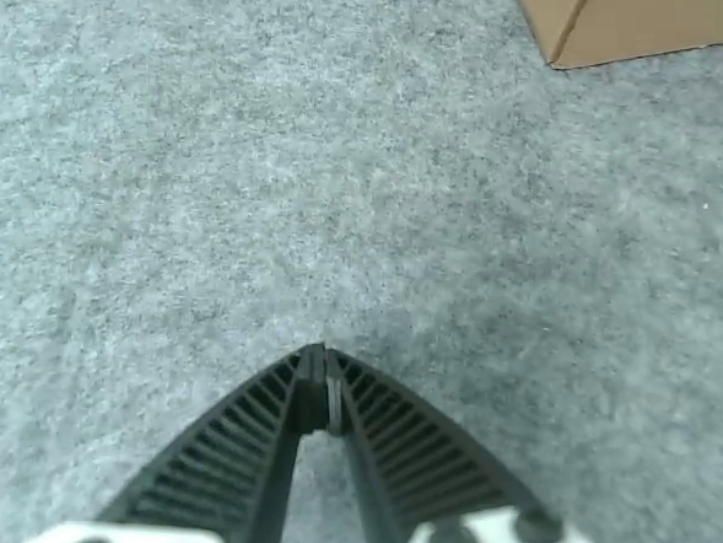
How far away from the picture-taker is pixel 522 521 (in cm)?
7.5

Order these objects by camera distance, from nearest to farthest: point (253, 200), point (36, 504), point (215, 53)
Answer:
point (36, 504), point (253, 200), point (215, 53)

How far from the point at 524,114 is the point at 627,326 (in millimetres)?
87

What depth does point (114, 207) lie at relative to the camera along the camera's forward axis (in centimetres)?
18.9

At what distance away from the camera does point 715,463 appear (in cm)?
16.6

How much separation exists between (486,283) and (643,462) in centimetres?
7.0

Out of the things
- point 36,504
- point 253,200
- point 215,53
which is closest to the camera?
point 36,504

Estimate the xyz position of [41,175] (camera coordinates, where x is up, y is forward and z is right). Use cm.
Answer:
(3.4, 19.3, -11.1)

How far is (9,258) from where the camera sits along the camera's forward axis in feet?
0.593

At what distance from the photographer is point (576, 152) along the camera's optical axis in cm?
20.7

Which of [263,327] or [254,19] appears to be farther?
[254,19]

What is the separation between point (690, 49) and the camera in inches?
9.11

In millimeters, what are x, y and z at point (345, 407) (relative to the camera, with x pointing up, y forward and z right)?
(-26, 108, -3)

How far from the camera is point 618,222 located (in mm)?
196

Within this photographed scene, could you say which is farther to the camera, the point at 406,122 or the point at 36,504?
the point at 406,122

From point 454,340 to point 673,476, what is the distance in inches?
2.90

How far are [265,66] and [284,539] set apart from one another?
0.546ft

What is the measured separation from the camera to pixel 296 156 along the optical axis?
20.1 cm

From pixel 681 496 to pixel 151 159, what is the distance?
0.660 ft

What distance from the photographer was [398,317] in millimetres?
179

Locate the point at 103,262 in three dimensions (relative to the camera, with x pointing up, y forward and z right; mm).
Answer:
(3, 182, -84)

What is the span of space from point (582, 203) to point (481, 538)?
0.154 m
